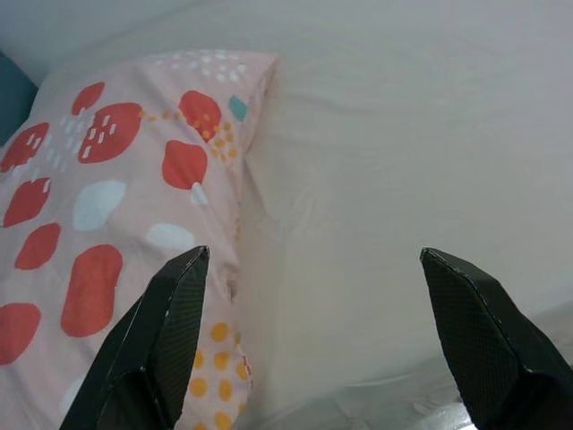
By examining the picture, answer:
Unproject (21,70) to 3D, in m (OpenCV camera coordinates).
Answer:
(-0.586, -0.311, 0.810)

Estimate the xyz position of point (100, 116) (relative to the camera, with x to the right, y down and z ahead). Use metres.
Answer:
(-0.207, -0.105, 0.406)

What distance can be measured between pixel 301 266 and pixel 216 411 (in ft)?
0.53

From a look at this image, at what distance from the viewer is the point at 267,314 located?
0.37m

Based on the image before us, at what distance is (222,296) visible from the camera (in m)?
0.31

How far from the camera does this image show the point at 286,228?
0.42 metres

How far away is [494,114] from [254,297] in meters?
0.38

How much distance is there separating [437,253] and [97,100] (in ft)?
1.43

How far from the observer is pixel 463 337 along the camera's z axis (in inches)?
3.43

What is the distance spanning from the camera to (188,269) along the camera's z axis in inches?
3.74

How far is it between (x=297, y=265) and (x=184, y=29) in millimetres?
629

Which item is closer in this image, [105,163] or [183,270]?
[183,270]

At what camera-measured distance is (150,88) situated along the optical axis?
1.402 feet

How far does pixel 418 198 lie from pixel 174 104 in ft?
0.97

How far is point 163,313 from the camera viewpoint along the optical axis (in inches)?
3.05

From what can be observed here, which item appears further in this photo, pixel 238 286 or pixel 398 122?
pixel 398 122

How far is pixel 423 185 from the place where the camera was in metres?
0.42

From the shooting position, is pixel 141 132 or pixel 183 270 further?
pixel 141 132

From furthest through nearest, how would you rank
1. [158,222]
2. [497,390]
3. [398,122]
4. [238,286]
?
[398,122], [238,286], [158,222], [497,390]

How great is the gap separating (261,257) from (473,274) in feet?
1.06

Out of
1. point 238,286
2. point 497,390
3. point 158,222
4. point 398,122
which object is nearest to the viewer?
point 497,390

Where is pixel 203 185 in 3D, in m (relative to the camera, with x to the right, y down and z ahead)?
(-0.083, -0.025, 0.366)

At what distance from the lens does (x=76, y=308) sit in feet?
0.94
